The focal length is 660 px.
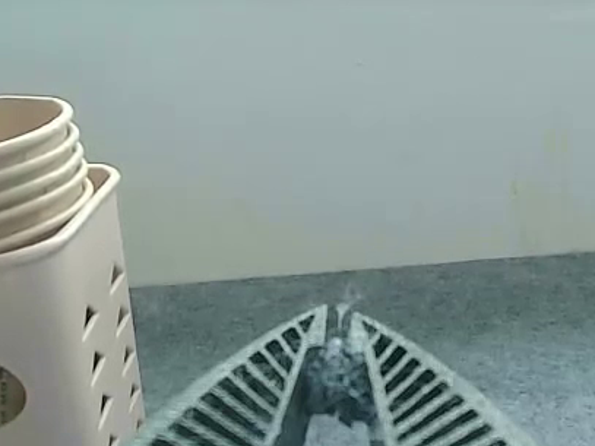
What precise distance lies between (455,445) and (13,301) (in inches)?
5.20

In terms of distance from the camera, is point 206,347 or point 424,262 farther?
point 424,262

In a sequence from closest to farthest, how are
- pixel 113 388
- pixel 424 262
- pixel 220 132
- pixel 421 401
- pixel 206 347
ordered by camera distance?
pixel 421 401
pixel 113 388
pixel 206 347
pixel 220 132
pixel 424 262

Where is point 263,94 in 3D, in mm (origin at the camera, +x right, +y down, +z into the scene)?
(-22, -86, 444)

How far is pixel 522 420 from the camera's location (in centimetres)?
33.7

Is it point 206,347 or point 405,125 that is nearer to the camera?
point 206,347

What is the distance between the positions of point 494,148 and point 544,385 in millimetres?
182

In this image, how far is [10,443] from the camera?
20.1 centimetres

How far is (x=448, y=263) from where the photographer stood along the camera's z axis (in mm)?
503

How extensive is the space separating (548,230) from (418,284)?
118 mm

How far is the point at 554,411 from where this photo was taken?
34.1cm

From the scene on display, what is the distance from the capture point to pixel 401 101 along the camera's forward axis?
451 millimetres

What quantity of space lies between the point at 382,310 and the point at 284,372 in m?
0.339

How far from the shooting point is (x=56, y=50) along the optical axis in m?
0.428

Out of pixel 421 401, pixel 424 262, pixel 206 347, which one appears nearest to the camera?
pixel 421 401

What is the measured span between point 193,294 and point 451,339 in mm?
185

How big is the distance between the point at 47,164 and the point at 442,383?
0.129 metres

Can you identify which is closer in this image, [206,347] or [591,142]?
[206,347]

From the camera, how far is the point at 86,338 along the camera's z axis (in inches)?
8.11

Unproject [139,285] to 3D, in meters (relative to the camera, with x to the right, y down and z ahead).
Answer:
(-0.113, 0.045, 0.497)

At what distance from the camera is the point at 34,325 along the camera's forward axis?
18.8 cm

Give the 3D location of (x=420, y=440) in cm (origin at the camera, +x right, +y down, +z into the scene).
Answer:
(1.8, 3.1, 9.4)

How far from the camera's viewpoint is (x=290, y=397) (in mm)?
108
